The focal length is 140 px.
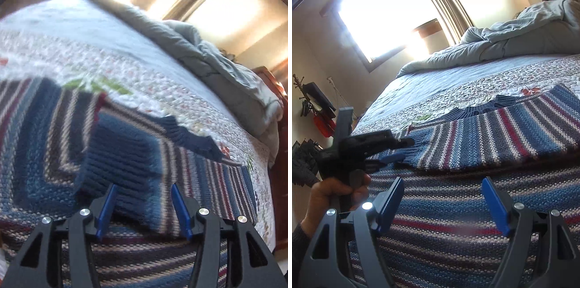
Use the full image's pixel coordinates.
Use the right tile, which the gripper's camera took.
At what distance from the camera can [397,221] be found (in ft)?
0.62

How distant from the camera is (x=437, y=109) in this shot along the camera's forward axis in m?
0.45

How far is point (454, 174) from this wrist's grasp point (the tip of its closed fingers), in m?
0.09

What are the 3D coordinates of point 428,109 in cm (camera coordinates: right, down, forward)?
(-3.1, -12.6, 49.6)

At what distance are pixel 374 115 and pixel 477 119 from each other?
779 millimetres

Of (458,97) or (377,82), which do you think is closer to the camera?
(458,97)

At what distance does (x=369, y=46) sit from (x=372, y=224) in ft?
8.05

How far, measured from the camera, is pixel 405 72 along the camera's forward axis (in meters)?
1.27

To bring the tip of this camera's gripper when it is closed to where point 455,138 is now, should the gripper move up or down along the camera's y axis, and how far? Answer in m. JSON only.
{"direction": "up", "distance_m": 0.048}

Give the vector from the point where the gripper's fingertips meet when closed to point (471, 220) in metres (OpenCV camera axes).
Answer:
(0.034, 0.056, 0.016)

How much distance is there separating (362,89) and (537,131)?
2.65m

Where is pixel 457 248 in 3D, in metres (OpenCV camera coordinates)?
(0.023, 0.120, 0.122)

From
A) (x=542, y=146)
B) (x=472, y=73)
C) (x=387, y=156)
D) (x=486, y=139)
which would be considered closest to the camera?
(x=542, y=146)

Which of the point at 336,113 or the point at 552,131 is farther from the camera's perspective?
the point at 336,113

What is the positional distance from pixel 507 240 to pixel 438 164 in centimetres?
15.7

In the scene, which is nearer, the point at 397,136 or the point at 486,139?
the point at 486,139

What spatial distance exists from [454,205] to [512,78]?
0.41 meters

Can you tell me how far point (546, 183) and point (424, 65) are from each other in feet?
3.76

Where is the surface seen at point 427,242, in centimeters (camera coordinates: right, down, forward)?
(-1.3, 12.8, 14.2)

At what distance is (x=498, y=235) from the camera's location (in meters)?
0.11

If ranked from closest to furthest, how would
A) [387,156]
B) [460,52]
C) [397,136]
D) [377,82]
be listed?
[387,156]
[397,136]
[460,52]
[377,82]

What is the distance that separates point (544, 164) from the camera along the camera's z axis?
0.14m

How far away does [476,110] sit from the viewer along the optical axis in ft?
1.01

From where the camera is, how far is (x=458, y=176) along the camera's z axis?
0.20 m

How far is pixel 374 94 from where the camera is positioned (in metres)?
2.15

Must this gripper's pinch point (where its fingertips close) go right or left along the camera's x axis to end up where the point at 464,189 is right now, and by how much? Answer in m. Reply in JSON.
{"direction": "right", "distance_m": 0.031}

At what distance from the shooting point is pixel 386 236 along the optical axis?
180 mm
